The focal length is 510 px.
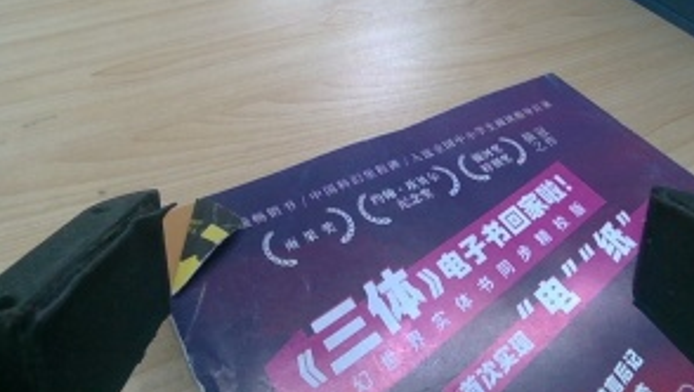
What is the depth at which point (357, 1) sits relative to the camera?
0.31 m

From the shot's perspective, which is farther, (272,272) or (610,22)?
(610,22)

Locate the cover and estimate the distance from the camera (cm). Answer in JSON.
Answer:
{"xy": [461, 296], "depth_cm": 15.1}

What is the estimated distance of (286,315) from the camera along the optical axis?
141mm

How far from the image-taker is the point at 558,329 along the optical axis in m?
0.15

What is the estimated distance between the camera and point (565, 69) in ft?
0.90

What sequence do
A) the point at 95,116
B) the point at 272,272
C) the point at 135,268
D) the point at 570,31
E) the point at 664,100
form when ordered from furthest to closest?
the point at 570,31 → the point at 664,100 → the point at 95,116 → the point at 272,272 → the point at 135,268

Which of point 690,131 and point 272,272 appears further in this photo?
point 690,131

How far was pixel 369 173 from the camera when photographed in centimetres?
17.9

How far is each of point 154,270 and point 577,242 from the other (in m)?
0.13

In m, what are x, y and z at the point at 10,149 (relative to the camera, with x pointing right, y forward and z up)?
(-0.142, 0.214, 0.019)

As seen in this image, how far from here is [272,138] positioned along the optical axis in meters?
0.23

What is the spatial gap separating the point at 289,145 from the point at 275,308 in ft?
0.32

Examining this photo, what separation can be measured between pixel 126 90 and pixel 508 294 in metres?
0.20

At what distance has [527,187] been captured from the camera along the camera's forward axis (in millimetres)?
182

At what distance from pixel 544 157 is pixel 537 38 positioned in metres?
0.13

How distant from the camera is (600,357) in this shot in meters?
0.14

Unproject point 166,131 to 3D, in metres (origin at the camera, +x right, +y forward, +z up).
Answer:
(-0.080, 0.227, 0.029)
